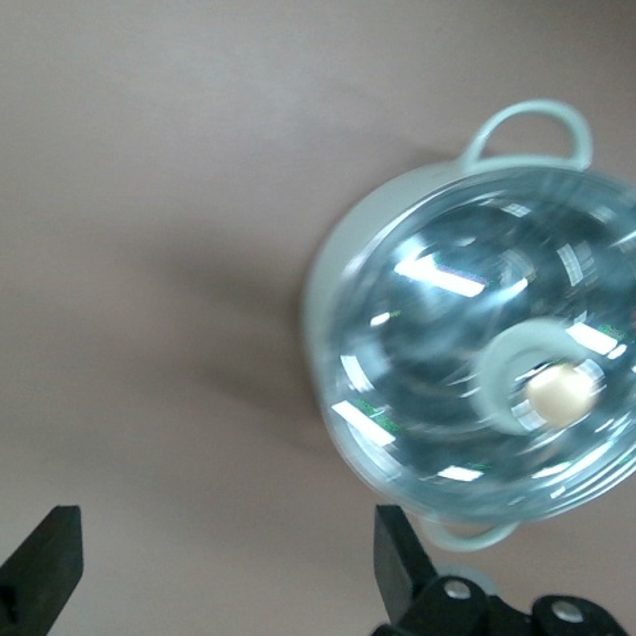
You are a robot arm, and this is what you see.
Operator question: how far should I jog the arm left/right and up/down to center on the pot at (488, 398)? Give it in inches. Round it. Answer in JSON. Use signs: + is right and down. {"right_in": 6, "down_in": 0}
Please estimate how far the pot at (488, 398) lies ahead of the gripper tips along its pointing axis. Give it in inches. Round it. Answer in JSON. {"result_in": 5}
